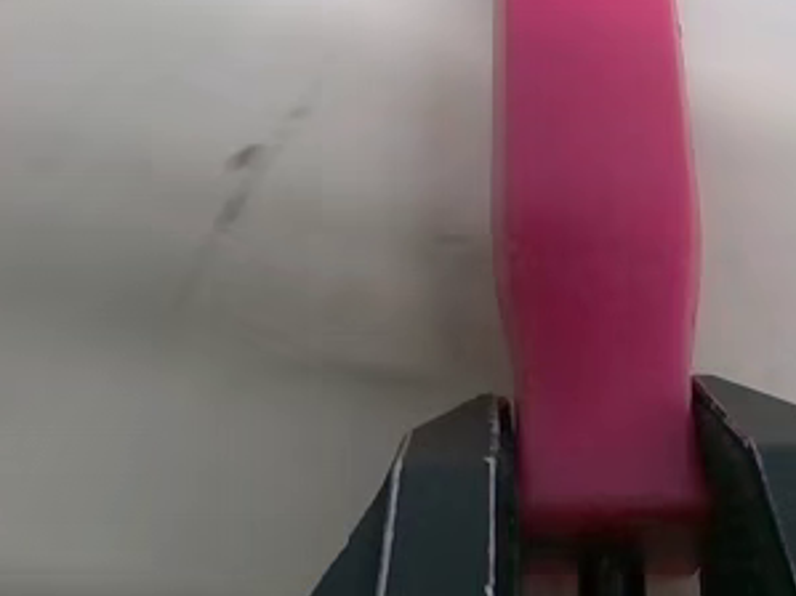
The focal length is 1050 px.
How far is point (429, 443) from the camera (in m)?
0.08
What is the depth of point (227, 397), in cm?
11.0
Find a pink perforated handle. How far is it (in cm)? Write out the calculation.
Location: (595, 222)
Edge pixels: (495, 186), (692, 182)
Size in pixels = sqrt((692 - 495)**2 + (186 - 182)**2) = 197 px
Physical size ~ 1.9 cm
Distance = focal length * physical size / size in pixels = 1050 * 1.9 / 197 = 10.1 cm
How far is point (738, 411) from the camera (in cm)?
8.4
